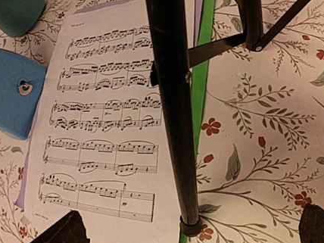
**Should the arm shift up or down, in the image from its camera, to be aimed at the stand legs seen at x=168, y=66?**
up

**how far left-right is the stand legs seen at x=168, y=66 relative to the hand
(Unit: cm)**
left: 0.9 centimeters

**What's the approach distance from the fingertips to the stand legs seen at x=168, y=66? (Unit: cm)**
2.6 centimeters

